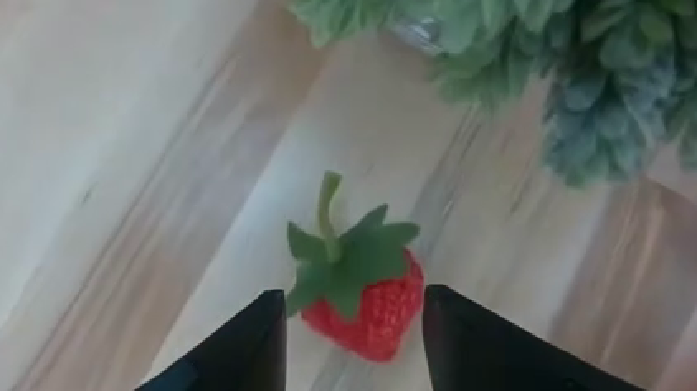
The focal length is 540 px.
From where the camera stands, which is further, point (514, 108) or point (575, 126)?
point (514, 108)

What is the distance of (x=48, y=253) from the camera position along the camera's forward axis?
150 millimetres

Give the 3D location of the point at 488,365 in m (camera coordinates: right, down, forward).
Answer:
(0.020, 0.024, 0.077)

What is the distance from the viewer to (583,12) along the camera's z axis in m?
0.088

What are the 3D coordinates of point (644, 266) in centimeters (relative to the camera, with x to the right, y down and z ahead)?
(8.8, 2.1, 16.6)

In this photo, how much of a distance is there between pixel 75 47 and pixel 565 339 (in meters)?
0.171

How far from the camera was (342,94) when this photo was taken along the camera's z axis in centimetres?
16.2

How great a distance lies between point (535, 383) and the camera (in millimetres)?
67

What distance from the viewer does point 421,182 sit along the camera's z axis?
0.162 m

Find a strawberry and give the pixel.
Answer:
(367,296)

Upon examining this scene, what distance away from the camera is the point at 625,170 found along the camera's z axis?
0.331 ft

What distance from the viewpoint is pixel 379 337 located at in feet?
0.490

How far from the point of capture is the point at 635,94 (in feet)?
0.306

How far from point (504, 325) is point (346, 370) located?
0.079 meters

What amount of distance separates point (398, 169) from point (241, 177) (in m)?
0.047

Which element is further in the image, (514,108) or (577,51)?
(514,108)
